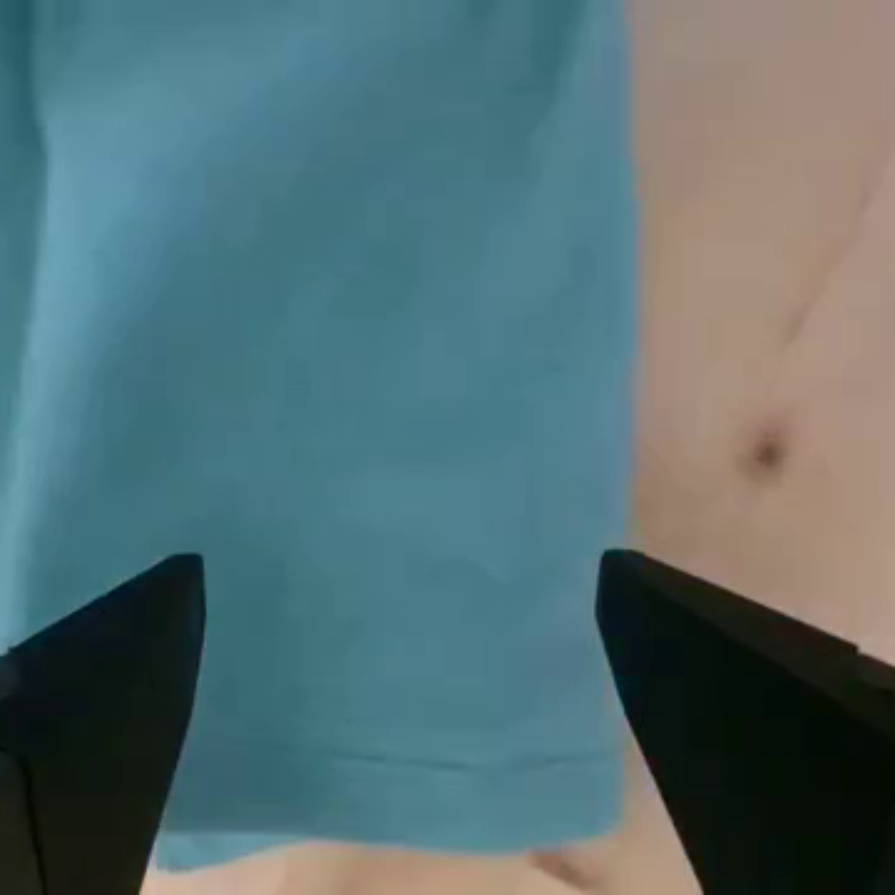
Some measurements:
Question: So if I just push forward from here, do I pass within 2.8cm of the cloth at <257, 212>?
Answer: No

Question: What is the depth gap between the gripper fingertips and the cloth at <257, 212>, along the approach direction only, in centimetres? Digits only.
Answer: 8.1

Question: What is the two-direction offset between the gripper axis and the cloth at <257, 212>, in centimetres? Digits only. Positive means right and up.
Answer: (-2.6, 4.6)

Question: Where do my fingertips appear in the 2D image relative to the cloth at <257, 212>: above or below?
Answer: Below

